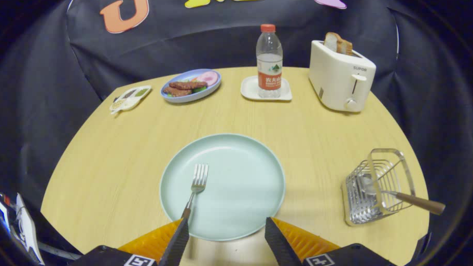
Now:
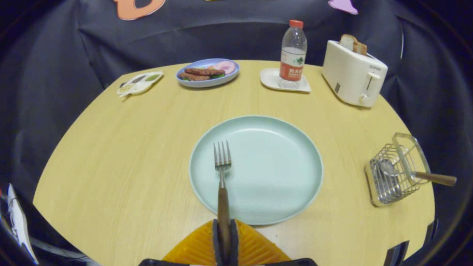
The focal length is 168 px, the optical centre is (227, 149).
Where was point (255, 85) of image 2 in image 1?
[235, 97]
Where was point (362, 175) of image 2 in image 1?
[337, 191]
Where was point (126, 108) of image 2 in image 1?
[117, 124]
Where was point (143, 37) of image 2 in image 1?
[133, 50]
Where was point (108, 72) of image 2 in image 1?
[104, 85]
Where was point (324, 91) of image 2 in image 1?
[308, 96]
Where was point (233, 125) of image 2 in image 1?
[204, 143]
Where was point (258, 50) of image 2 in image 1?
[245, 55]
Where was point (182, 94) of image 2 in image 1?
[165, 110]
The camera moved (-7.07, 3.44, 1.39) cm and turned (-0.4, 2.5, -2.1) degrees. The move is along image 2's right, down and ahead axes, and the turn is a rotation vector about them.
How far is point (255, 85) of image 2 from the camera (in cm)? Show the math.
Match in image 1: (235, 97)
Lens distortion: too large to triangulate
Depth by eye ≈ 44.5 cm
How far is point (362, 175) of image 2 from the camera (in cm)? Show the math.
Match in image 1: (337, 191)
Lens distortion: too large to triangulate
Depth by eye ≈ 23.4 cm
